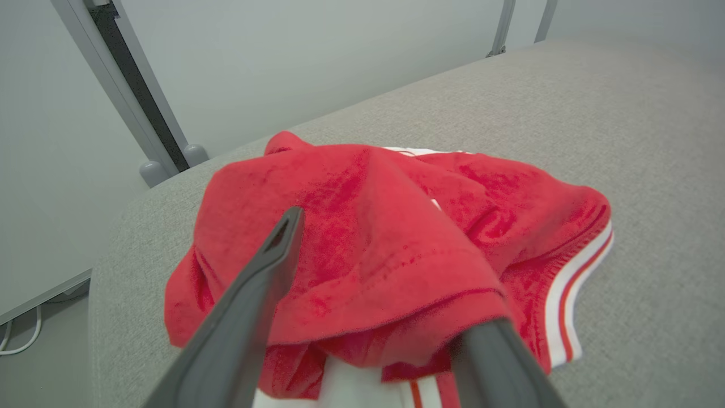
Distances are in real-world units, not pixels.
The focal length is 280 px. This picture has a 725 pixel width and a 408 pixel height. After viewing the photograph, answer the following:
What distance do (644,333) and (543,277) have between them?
0.062 meters

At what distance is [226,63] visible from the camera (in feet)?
1.651

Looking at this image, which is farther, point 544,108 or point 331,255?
point 544,108

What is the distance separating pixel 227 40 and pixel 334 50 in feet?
0.756

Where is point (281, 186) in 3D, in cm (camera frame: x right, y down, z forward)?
(-3.4, -0.6, 11.9)

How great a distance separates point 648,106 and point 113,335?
1.927ft

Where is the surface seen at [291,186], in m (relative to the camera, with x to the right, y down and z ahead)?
(-0.029, -0.006, 0.118)

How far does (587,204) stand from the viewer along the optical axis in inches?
6.58

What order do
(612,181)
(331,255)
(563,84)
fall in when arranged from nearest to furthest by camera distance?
1. (331,255)
2. (612,181)
3. (563,84)

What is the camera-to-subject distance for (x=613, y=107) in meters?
0.324

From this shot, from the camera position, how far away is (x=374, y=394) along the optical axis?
121mm

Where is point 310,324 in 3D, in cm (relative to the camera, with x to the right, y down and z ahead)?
(-1.8, 4.3, 9.7)

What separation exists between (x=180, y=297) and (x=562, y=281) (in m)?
0.213

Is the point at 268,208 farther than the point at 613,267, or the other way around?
the point at 613,267

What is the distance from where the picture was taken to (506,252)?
0.141m

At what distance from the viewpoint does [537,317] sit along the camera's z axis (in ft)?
0.477

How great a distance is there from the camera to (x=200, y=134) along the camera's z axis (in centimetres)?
54.6

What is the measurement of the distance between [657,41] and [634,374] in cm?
91.2

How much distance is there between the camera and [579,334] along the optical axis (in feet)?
0.487

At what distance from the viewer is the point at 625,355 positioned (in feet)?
0.459

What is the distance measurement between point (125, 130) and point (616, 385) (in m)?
0.660

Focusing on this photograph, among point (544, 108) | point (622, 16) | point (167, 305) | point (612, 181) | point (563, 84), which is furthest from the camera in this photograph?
point (622, 16)

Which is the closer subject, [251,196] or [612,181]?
[251,196]
